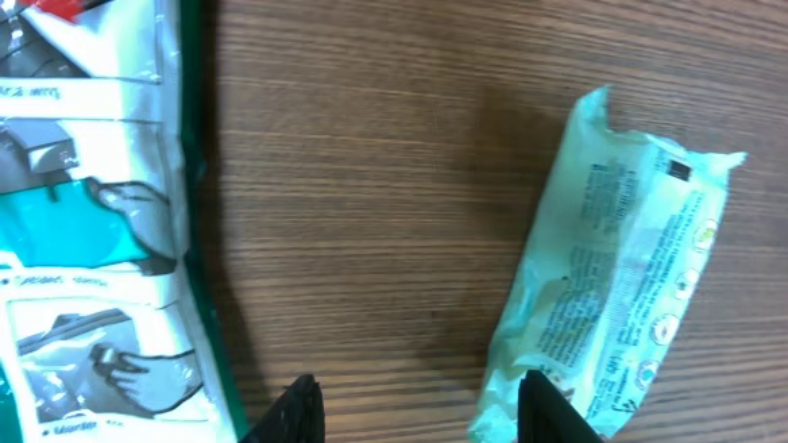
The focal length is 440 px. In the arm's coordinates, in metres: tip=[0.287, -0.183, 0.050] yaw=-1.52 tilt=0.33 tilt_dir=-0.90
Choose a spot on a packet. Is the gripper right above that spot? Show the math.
Packet: at (621, 270)
Spot straight below the gripper: (381, 294)
Offset right in the image ≈ 0.079 m
Offset up in the image ≈ 0.011 m
Image right, in the arm's axes = (cos(yaw), sin(yaw)) = (cos(-1.52), sin(-1.52)) = (0.051, -0.999)
Image up, in the arm's axes = (-sin(yaw), cos(yaw)) = (0.999, 0.051)
Move = offset right * image right + offset up * image up = 0.079 * (0.051, -0.999) + 0.011 * (0.999, 0.051) = (0.015, -0.078) m
Goal = tip + move = (0.287, -0.183) + (0.015, -0.078) = (0.302, -0.261) m
Length of the move = sqrt(0.015^2 + (-0.078)^2) = 0.079 m
Lined up (within 0.02 m)? 0.079 >= 0.02, so no
